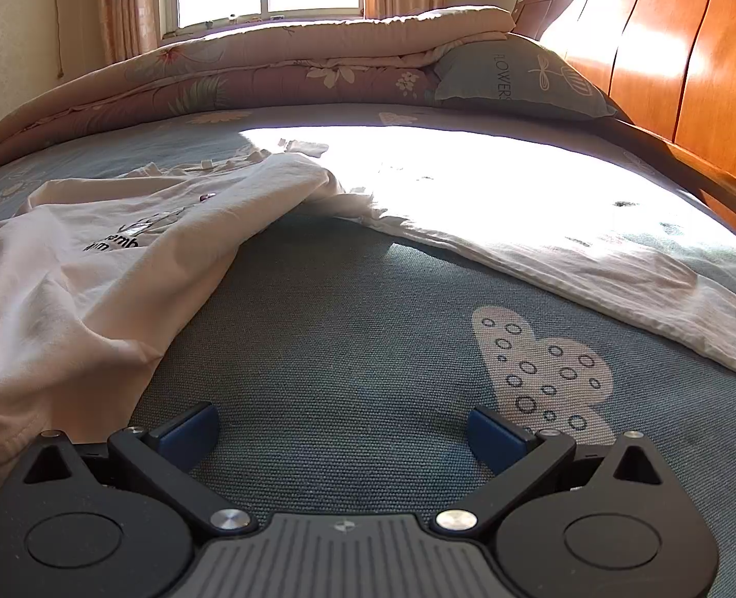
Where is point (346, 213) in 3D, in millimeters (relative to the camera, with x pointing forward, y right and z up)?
(267, -15, 61)

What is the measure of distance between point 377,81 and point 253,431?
2.958 feet

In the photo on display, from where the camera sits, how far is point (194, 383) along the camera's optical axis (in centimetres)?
15.6

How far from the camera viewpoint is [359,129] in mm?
557

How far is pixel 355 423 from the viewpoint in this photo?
0.476ft

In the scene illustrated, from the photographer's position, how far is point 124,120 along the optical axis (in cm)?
82.7

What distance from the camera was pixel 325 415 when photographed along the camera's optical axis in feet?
0.484

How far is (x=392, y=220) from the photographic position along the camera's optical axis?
0.267 metres

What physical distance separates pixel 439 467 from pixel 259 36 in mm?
1011

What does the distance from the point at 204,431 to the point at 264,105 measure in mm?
922

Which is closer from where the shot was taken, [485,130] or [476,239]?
[476,239]

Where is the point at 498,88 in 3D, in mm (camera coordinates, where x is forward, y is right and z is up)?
(716, 287, 461)

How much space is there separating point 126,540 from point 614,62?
1.083 metres

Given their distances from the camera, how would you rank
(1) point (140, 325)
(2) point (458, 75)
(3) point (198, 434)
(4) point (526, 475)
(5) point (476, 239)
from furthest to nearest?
(2) point (458, 75)
(5) point (476, 239)
(1) point (140, 325)
(3) point (198, 434)
(4) point (526, 475)

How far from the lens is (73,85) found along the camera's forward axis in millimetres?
785

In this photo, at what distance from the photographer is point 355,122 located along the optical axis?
60.8 cm

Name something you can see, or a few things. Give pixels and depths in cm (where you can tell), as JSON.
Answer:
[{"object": "blue pillow", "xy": [518, 82], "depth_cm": 70.6}, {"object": "folded floral quilt", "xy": [234, 79], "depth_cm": 81.7}, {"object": "blue patterned bed sheet", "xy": [348, 337], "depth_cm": 18.5}, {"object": "orange wooden headboard", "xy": [667, 63]}]

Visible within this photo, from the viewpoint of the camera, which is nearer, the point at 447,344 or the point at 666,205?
the point at 447,344
